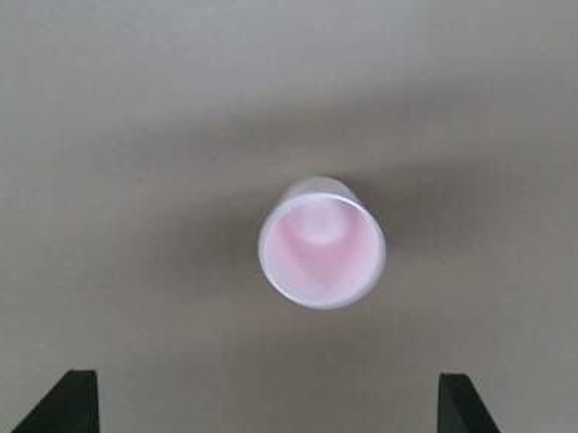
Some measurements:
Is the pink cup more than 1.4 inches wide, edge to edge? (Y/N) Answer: Y
